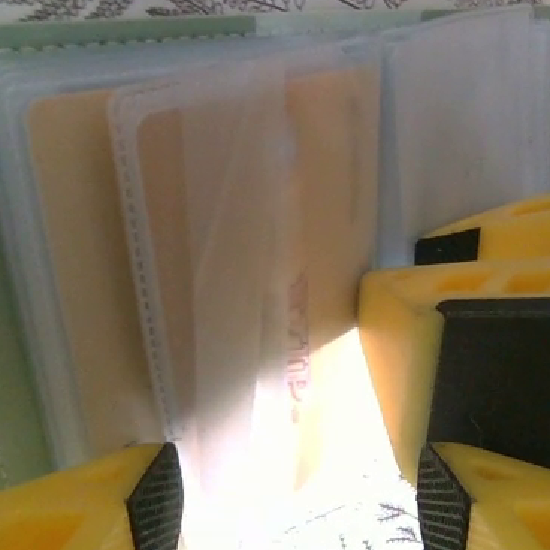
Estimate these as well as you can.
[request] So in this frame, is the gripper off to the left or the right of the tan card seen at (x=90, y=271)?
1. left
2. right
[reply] 2.
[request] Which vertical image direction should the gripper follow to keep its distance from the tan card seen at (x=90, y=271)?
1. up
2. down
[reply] 2.
